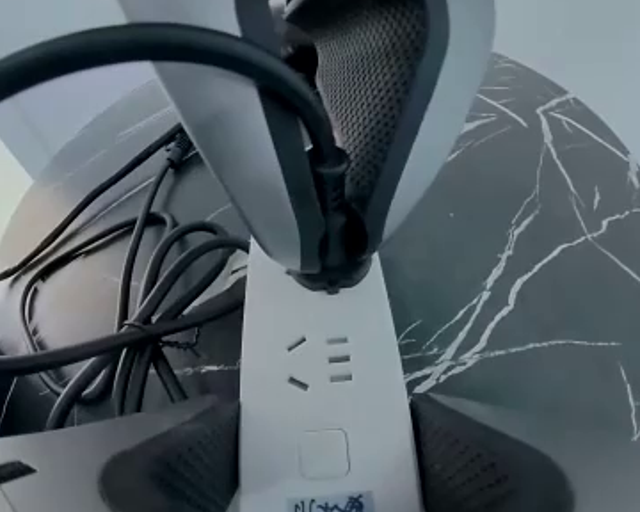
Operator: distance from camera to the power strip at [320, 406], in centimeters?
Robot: Around 8.1 cm.
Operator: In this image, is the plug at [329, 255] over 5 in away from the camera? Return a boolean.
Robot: false
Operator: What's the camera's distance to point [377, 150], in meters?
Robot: The depth is 0.072 m.
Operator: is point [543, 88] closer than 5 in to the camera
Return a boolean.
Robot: false
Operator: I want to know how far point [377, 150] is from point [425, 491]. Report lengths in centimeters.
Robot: That's roughly 10.4 cm.
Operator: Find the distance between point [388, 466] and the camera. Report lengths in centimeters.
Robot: Its depth is about 6.7 cm.
